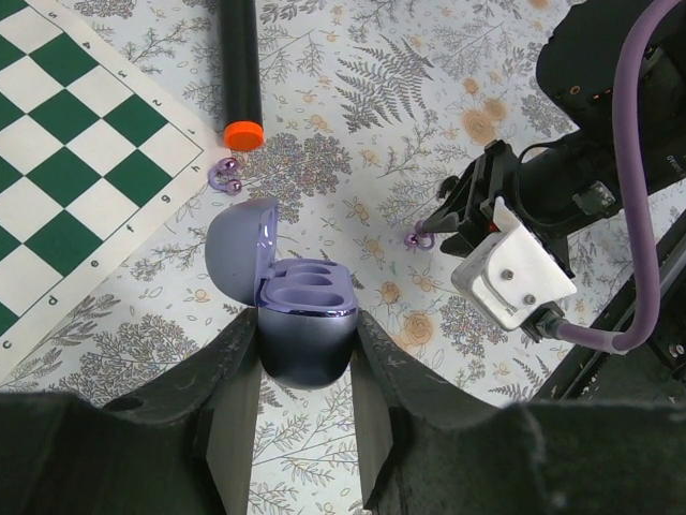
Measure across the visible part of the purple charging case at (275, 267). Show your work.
Actual span: about 5.3 cm
Endpoints: (238, 204), (340, 376)
Span in pixels = sqrt((340 - 238)^2 + (376 - 204)^2) = 200 px
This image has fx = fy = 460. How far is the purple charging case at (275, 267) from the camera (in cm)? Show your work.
Distance from the camera = focal length * actual span / span in pixels = 460 * 5.3 / 200 = 12.2 cm
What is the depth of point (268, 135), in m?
0.414
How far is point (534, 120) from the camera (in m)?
0.547
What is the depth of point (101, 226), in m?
0.337
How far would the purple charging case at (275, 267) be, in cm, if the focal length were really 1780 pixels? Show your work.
Distance from the camera = focal length * actual span / span in pixels = 1780 * 5.3 / 200 = 47.2 cm
